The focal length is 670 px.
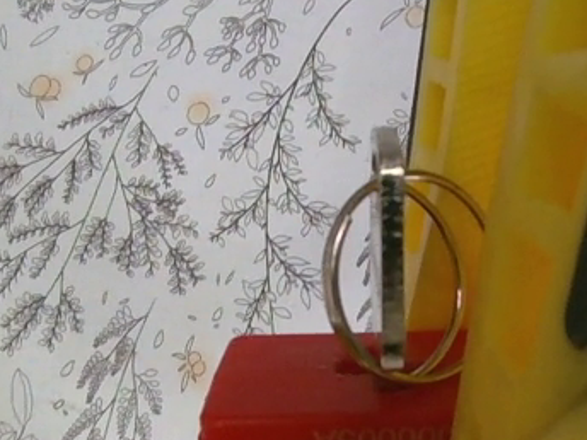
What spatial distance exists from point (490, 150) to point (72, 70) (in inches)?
9.68

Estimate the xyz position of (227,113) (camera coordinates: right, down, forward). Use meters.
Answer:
(-0.024, -0.040, 0.262)

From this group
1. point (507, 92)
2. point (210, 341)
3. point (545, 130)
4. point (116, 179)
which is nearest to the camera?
point (545, 130)

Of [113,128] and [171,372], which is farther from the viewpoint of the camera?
[113,128]

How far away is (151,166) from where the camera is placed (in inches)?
10.44

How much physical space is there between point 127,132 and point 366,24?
3.96 inches

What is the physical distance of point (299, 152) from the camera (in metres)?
0.25

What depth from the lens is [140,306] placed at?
251mm

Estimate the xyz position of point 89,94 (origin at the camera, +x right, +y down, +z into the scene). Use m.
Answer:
(-0.079, -0.049, 0.281)

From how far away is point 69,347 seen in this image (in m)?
0.26

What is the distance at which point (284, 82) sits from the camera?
25.9 centimetres

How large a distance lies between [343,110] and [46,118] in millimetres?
120

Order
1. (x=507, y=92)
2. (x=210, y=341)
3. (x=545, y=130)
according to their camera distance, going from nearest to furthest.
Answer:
(x=545, y=130) → (x=507, y=92) → (x=210, y=341)

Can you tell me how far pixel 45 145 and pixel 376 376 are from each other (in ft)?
0.79

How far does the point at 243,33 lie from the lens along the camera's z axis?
0.885 ft

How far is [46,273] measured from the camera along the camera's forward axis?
0.870 feet

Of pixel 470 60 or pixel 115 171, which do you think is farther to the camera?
pixel 115 171

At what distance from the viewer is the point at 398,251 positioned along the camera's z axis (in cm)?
6.6

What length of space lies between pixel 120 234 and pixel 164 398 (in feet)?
0.21

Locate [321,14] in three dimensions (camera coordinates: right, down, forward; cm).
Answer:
(1.2, -7.8, 26.3)

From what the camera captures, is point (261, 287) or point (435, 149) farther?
point (261, 287)

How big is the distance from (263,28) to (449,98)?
0.21 m

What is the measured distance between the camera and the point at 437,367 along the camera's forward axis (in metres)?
0.07
